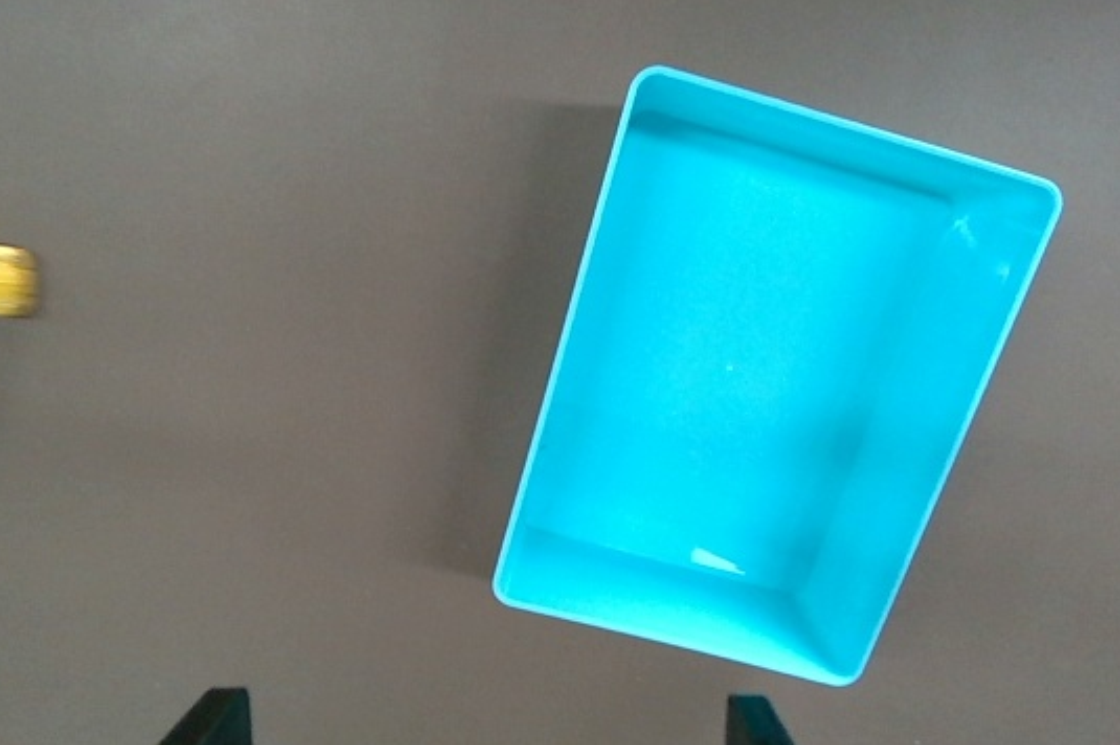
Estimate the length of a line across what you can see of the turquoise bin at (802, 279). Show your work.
Physical span ~ 25.1 cm
Edges: (564, 329), (959, 442)
Span in the image = sqrt((959 - 564)**2 + (442 - 329)**2) = 411 px
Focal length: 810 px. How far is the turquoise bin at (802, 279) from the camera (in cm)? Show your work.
Depth = focal length * physical span / span in the image = 810 * 25.1 / 411 = 49.5 cm
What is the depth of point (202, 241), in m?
0.54
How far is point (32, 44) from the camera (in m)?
0.50
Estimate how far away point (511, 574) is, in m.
0.50
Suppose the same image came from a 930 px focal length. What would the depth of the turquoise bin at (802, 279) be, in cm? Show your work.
Depth = focal length * physical span / span in the image = 930 * 25.1 / 411 = 56.8 cm
